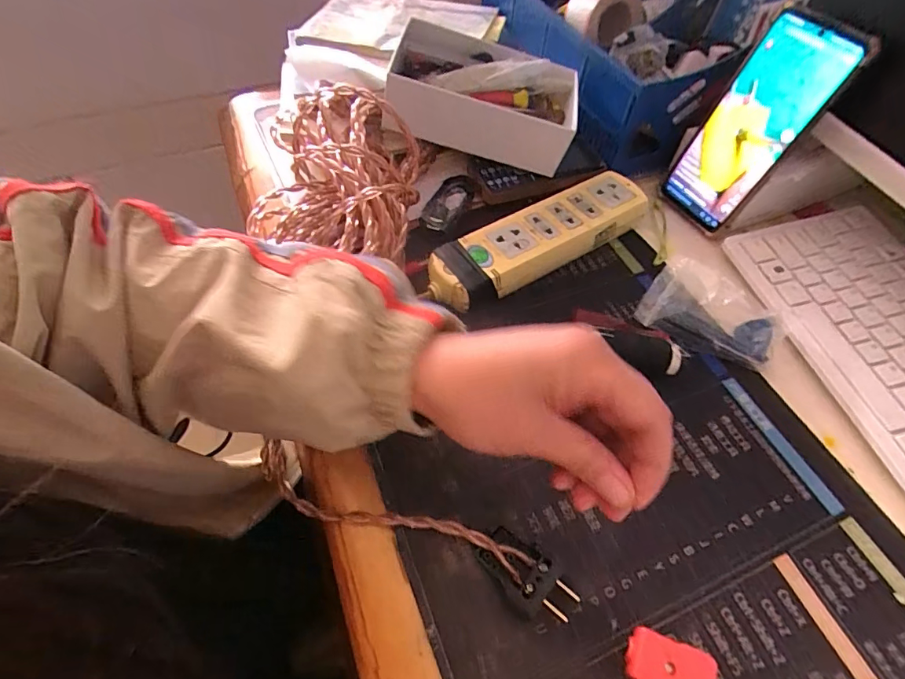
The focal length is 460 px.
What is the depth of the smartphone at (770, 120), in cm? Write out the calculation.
Edges: (839, 21), (677, 209)
Physical size across the view ≈ 21.2 cm
Size in the image = sqrt((839 - 677)^2 + (209 - 21)^2) = 248 px
Depth = focal length * physical size / size in the image = 460 * 21.2 / 248 = 39.3 cm
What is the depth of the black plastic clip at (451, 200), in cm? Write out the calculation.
Edges: (469, 177), (429, 229)
Physical size across the view ≈ 6.2 cm
Size in the image = sqrt((469 - 429)^2 + (229 - 177)^2) = 66 px
Depth = focal length * physical size / size in the image = 460 * 6.2 / 66 = 43.2 cm
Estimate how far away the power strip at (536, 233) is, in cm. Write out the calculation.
Edges: (423, 295), (645, 194)
Physical size across the view ≈ 20.8 cm
Size in the image = sqrt((645 - 423)^2 + (295 - 194)^2) = 244 px
Depth = focal length * physical size / size in the image = 460 * 20.8 / 244 = 39.2 cm
